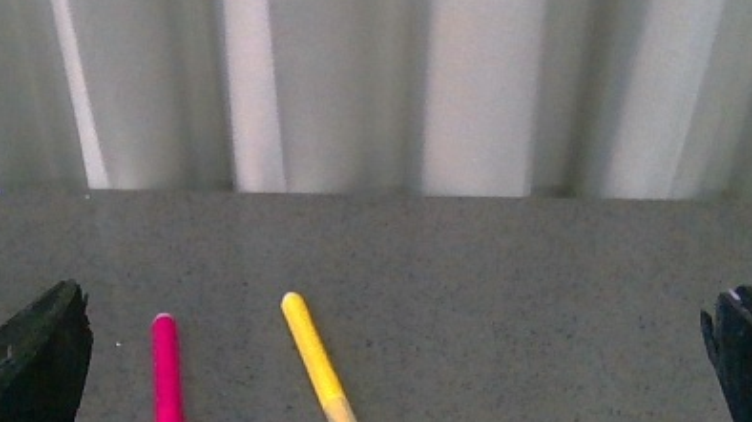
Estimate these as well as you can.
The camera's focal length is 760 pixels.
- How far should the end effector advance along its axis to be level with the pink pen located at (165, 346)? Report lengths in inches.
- about 10.8 inches
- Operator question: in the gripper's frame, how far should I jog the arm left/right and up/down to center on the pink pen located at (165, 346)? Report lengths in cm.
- 11.0 centimetres left, 28.6 centimetres down
